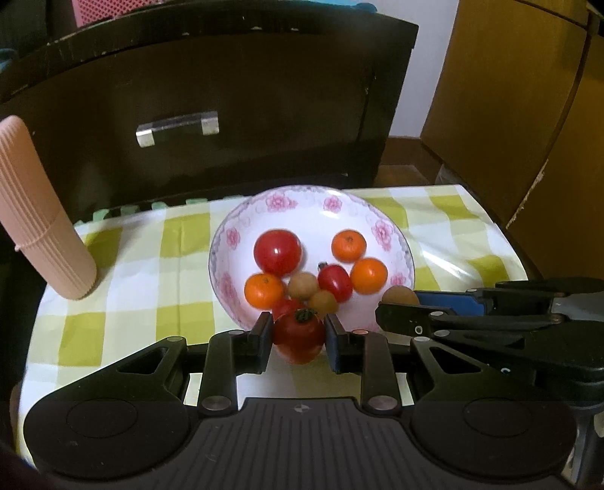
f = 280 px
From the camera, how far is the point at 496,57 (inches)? 18.4 inches
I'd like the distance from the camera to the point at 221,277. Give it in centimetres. 23.2 centimetres
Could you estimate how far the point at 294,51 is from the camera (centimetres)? 24.1 centimetres
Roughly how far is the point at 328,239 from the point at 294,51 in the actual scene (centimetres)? 20.7 centimetres
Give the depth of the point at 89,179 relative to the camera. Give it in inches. 10.7 inches
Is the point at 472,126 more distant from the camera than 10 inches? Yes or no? yes
